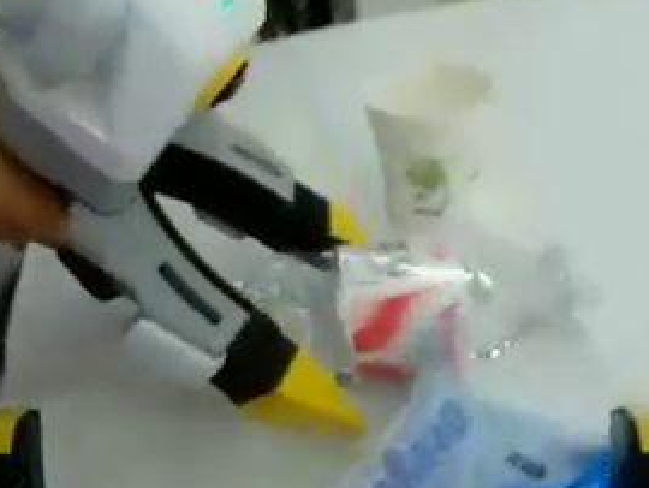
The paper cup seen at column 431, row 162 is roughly 54 millimeters across.
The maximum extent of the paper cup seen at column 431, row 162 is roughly 84 millimeters.
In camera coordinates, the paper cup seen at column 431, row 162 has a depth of 257 millimeters.
